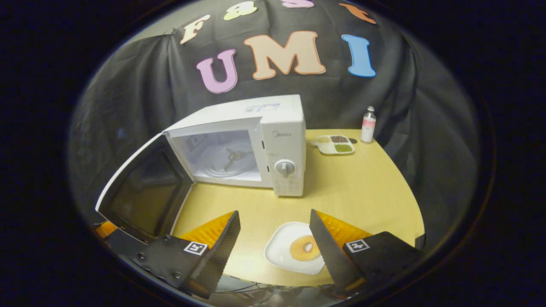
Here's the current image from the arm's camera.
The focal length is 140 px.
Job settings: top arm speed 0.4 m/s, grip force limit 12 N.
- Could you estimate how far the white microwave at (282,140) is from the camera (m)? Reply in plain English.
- The white microwave at (282,140) appears at a camera distance of 0.249m.
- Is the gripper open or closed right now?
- The gripper is open, with a gap between its two fingers.
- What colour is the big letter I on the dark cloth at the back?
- The letter I is blue.
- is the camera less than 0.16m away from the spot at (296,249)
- No
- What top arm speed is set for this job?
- The top arm speed is set to 0.4 m/s.
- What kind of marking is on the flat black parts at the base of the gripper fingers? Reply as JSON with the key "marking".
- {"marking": "black and white square tags"}
